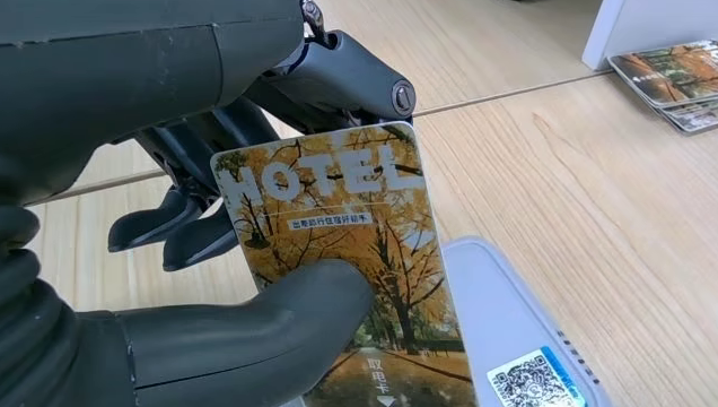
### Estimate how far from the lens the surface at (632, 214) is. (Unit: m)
That's 0.242m.

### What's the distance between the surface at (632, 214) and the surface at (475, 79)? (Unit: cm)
It's about 12.9cm.

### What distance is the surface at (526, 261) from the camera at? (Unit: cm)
The surface at (526, 261) sits about 22.0cm away.

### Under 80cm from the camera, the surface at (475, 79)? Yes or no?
yes

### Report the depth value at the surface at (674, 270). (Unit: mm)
Roughly 220mm.

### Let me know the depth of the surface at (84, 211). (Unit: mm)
Close to 233mm.

